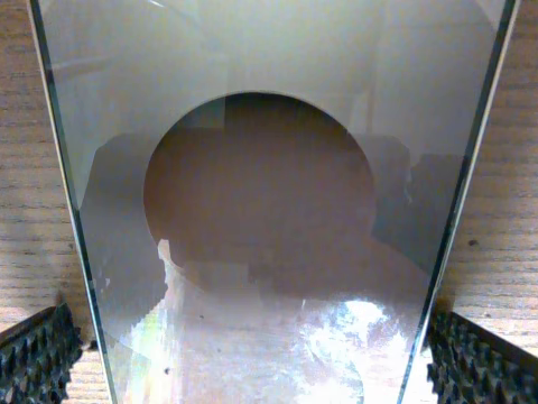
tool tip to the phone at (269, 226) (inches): 1.3
